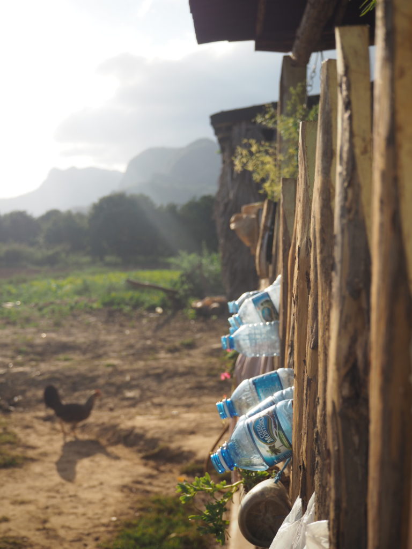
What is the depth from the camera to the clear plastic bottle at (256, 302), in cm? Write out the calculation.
Opposite edges: (237, 315), (281, 284)
Real span across the line of sight ≈ 32.6 cm
Apparent span = sqrt((281 - 237)^2 + (315 - 284)^2) = 54 px
Focal length ≈ 460 px
Depth = focal length * real span / apparent span = 460 * 32.6 / 54 = 277.7 cm
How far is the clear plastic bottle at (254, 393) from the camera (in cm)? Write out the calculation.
Opposite edges: (218, 412), (292, 369)
Real span across the line of sight ≈ 43.9 cm
Apparent span = sqrt((292 - 218)^2 + (412 - 369)^2) = 86 px
Depth = focal length * real span / apparent span = 460 * 43.9 / 86 = 234.8 cm
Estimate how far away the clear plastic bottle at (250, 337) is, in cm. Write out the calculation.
Opposite edges: (221, 341), (279, 338)
Real span across the line of sight ≈ 35.5 cm
Apparent span = sqrt((279 - 221)^2 + (341 - 338)^2) = 58 px
Depth = focal length * real span / apparent span = 460 * 35.5 / 58 = 281.6 cm
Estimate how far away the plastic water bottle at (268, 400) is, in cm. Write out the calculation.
Opposite edges: (244, 415), (293, 392)
Real span across the line of sight ≈ 24.6 cm
Apparent span = sqrt((293 - 244)^2 + (415 - 392)^2) = 54 px
Depth = focal length * real span / apparent span = 460 * 24.6 / 54 = 209.6 cm
